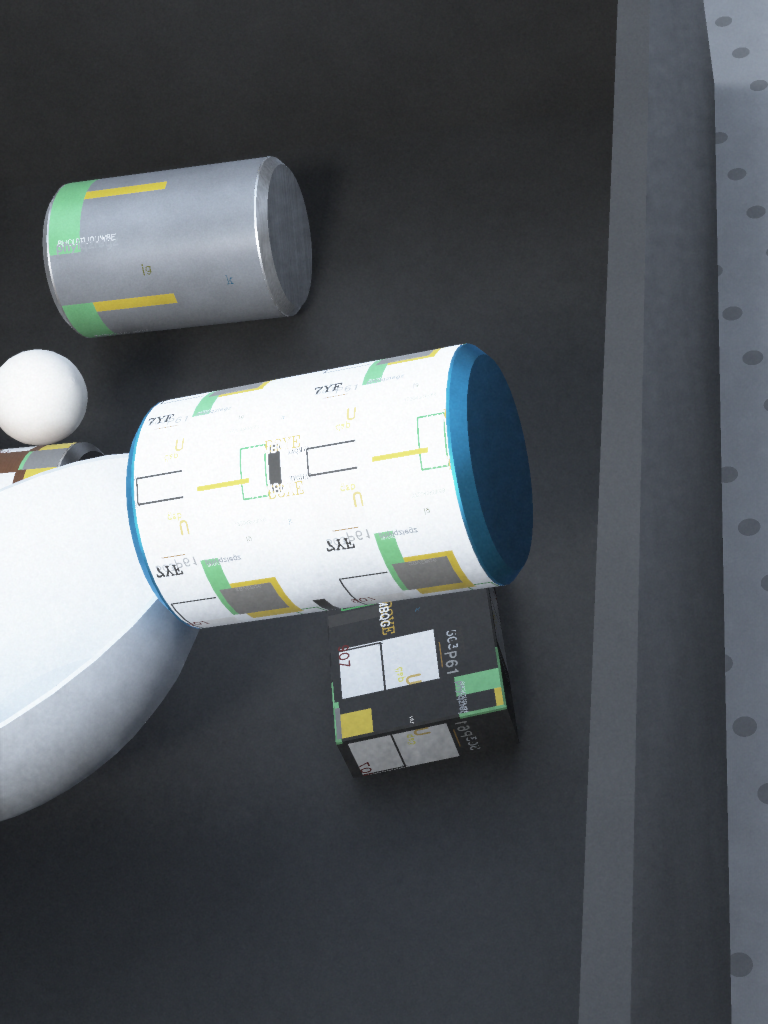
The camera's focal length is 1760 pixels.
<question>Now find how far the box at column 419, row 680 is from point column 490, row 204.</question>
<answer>approx. 0.296 m</answer>
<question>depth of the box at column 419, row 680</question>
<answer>approx. 0.653 m</answer>
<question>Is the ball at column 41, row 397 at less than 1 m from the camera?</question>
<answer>yes</answer>
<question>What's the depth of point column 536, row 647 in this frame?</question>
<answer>approx. 0.682 m</answer>
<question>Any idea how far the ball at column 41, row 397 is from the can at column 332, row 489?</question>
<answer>approx. 0.240 m</answer>
